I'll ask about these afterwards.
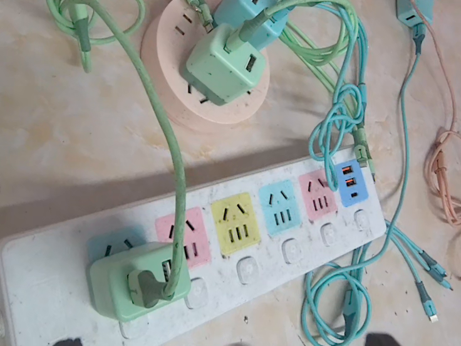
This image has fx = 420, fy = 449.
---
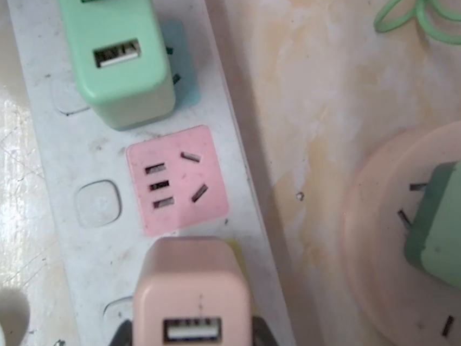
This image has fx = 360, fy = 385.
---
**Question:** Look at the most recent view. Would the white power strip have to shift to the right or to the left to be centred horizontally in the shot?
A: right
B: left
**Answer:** A

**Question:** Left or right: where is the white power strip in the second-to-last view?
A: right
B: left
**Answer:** A

